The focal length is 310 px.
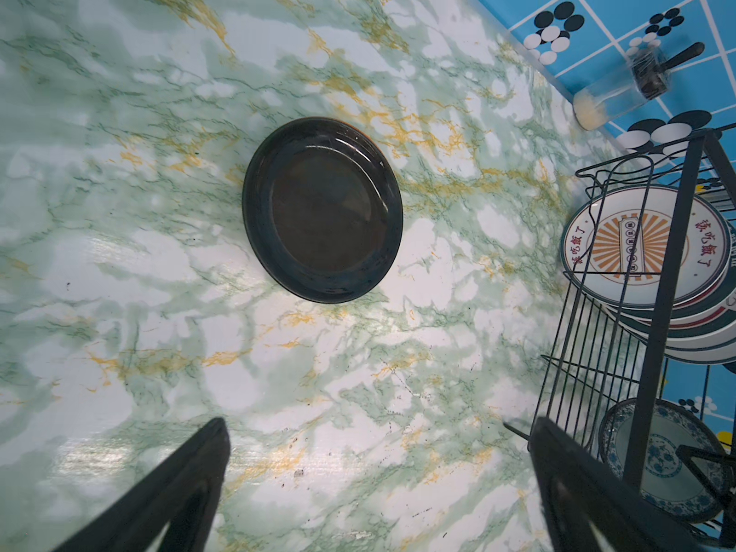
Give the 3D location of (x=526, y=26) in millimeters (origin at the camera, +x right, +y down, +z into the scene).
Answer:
(237, -348, 437)

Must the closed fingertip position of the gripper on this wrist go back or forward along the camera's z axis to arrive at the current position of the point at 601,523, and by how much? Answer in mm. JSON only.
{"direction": "back", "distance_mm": 29}

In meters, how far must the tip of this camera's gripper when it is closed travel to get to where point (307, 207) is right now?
0.212

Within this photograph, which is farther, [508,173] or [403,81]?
[508,173]

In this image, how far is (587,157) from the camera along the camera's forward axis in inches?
20.60

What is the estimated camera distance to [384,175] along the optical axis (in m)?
0.301

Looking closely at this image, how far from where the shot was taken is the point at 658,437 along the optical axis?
47.1cm

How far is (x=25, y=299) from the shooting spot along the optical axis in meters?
0.211

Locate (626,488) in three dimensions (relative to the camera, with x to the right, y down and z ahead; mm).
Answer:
(57, 44, 69)

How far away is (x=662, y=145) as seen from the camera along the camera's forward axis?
0.577 metres

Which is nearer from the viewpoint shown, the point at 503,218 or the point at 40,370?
the point at 40,370

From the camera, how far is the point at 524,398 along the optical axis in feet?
1.484

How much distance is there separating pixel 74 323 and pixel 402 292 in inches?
10.98

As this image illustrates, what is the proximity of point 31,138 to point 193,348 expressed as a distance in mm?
173

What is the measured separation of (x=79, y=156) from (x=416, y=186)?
11.68 inches

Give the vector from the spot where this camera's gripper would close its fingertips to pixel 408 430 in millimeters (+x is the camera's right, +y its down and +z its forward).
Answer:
(45, 118, 261)

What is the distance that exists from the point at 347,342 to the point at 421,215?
0.523ft

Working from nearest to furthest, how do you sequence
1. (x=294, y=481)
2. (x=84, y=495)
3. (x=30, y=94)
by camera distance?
(x=30, y=94), (x=84, y=495), (x=294, y=481)

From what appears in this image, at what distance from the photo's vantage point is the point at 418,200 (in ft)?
1.177

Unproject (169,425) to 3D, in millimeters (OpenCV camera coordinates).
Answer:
(-156, 109, 252)

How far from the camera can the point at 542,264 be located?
18.38 inches

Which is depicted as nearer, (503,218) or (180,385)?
(180,385)

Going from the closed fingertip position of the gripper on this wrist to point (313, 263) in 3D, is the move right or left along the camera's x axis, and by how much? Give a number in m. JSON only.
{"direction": "left", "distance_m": 0.049}

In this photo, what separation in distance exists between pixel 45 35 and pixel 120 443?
10.78 inches

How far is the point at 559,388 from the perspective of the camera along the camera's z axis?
493 millimetres

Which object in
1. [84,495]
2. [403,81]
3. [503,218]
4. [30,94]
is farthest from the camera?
[503,218]
